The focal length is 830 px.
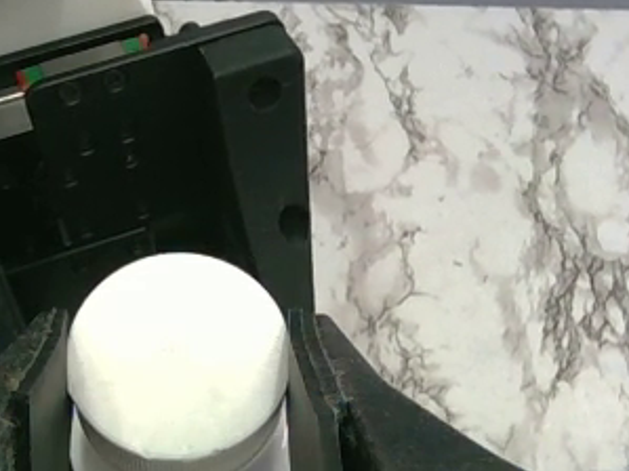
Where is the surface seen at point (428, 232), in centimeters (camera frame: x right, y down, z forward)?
(7.4, -0.2, 56.5)

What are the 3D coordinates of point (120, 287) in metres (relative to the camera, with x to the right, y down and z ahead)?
(-0.034, 0.009, 0.144)

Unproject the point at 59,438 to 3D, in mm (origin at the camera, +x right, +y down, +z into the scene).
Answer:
(-36, 28, 113)

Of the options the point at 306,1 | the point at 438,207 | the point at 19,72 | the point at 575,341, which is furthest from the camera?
the point at 306,1

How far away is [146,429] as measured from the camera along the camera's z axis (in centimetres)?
13.0

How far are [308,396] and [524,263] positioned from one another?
47.1cm

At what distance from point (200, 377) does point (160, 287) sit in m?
0.019

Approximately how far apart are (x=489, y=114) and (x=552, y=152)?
0.055m

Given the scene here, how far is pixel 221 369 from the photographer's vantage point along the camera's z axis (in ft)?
0.449

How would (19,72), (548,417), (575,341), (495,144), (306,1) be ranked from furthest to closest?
(306,1) → (495,144) → (575,341) → (548,417) → (19,72)

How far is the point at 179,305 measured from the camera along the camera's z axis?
0.142 meters

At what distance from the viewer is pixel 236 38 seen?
182 mm

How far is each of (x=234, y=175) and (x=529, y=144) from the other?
0.472m

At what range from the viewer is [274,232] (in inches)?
7.71

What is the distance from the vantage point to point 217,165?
0.197 m

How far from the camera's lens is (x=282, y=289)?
200mm

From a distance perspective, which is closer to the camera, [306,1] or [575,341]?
[575,341]

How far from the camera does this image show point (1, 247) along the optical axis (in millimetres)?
201

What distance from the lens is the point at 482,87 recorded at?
0.660 m

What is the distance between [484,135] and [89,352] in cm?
52.4

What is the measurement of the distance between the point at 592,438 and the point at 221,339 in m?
0.394

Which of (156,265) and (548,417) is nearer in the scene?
(156,265)

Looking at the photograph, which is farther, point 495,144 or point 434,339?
point 495,144
